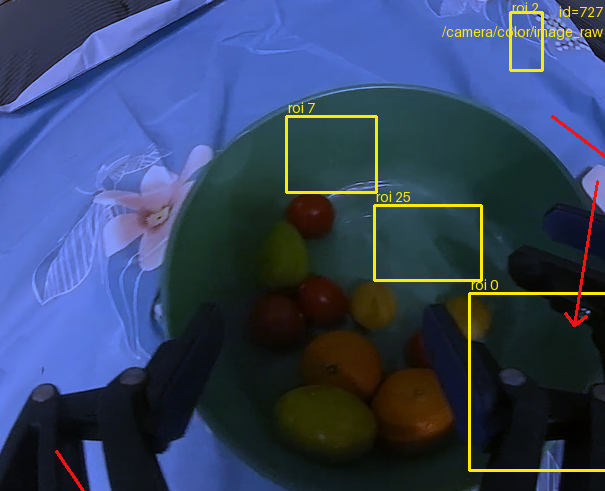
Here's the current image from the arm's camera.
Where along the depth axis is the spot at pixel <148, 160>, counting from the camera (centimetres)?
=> Close to 25.9 cm.
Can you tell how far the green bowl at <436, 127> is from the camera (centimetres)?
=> Approximately 17.8 cm.
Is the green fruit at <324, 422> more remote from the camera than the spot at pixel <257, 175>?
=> no
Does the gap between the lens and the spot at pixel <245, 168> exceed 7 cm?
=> yes
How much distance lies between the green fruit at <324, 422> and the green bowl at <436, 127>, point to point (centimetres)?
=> About 16.6 cm.
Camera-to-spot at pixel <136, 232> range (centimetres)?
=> Roughly 21.1 cm from the viewpoint.
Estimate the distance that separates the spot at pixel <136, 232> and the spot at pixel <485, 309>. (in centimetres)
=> roughly 22.3 cm
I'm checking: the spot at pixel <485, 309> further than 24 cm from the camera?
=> no
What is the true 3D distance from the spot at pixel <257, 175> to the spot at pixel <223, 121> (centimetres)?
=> Straight line: 11.5 cm.
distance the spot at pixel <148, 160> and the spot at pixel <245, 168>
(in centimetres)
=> Around 13.3 cm, point to point.
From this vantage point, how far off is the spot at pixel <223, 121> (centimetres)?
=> The depth is 26.8 cm.
